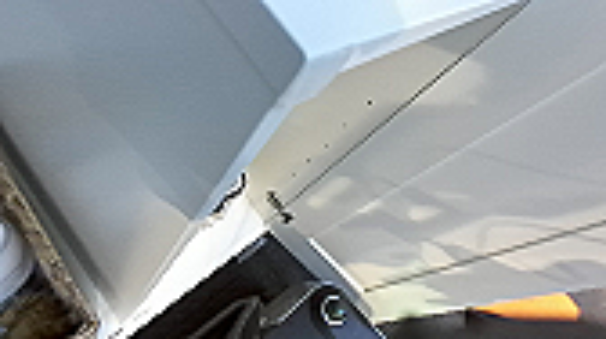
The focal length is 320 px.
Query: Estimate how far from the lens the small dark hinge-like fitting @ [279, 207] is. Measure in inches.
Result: 33.4 in
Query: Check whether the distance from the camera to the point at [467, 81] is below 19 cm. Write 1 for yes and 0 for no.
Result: 0
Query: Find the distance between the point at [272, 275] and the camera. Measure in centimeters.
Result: 93.3 cm
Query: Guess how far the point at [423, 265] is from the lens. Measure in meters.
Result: 0.666 m
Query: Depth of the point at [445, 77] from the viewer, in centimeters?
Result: 43.7 cm
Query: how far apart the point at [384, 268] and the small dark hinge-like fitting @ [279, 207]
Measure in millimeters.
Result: 299 mm
